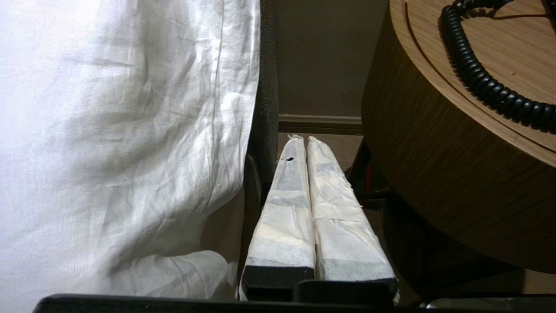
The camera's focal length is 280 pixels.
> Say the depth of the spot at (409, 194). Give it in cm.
From the viewpoint of this photo, the spot at (409, 194) is 31.6 cm away.
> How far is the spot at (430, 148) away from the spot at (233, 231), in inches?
The direct distance between the spot at (430, 148) and the spot at (233, 231) works out to 10.6 in.
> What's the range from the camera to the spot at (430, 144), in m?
The camera sees the spot at (430, 144) at a depth of 0.253 m.
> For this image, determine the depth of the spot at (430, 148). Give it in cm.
The spot at (430, 148) appears at a camera distance of 25.6 cm.
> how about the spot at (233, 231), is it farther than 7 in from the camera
yep
